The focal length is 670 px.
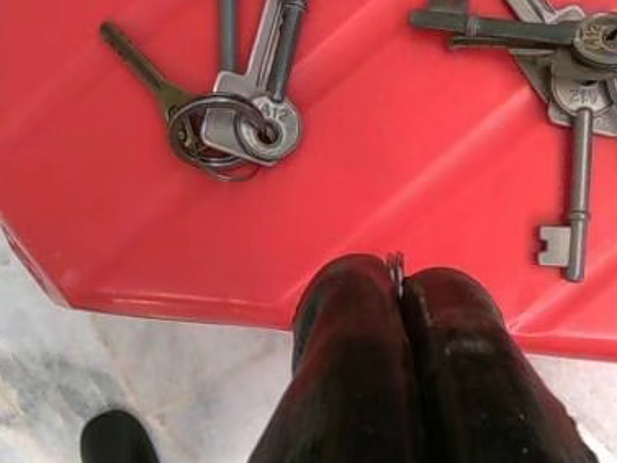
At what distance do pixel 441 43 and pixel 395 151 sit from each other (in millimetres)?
36

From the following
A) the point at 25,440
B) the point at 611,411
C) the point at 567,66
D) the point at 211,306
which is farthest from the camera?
the point at 25,440

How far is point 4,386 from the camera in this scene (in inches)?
26.17

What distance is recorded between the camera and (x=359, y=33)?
0.675 feet

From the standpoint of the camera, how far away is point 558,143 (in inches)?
7.62

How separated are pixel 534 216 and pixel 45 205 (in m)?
0.160

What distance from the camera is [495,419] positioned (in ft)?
0.193

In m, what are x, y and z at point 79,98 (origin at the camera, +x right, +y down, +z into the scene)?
(-0.075, -0.043, 0.224)

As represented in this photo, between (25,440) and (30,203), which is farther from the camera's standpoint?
(25,440)

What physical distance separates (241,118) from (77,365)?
1.698 ft

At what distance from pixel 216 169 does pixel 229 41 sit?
1.56 inches

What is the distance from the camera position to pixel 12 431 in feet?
2.173

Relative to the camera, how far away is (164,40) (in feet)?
0.708

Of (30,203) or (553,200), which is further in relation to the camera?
(30,203)

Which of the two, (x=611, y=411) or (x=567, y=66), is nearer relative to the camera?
(x=567, y=66)

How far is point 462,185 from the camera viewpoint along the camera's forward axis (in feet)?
0.656

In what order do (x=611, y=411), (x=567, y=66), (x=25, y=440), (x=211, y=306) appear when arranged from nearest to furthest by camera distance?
(x=567, y=66) → (x=211, y=306) → (x=611, y=411) → (x=25, y=440)

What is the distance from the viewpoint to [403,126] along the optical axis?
0.669ft

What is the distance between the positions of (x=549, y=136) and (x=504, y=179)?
1.8 centimetres

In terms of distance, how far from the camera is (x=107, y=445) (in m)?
0.630

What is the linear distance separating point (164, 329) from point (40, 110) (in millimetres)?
431

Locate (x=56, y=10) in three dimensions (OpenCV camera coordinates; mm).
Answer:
(-81, -72, 224)

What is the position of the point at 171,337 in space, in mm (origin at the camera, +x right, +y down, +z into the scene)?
(-129, 101, 633)
